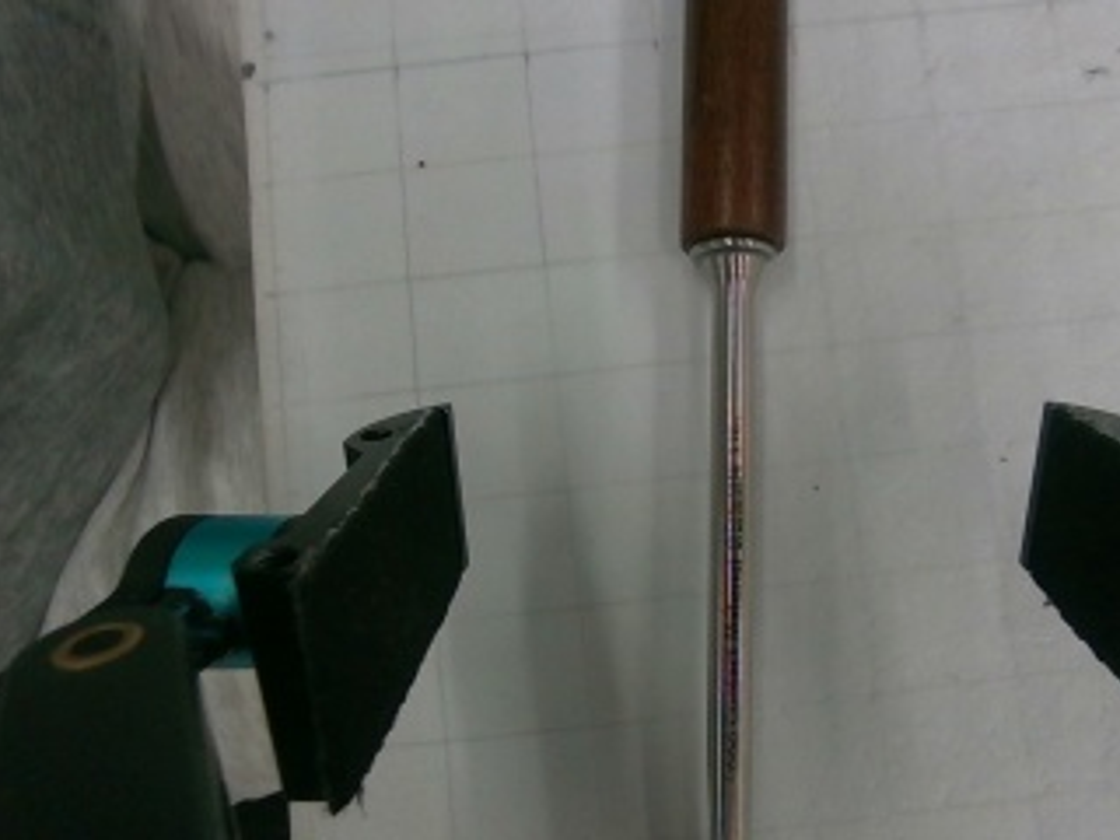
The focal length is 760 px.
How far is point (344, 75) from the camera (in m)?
0.135
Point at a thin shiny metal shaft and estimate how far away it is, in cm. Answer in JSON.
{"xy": [729, 257], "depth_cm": 12.5}
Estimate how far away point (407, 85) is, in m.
0.135
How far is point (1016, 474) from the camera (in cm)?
12.9
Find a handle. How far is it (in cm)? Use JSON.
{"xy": [733, 173], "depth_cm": 12.2}
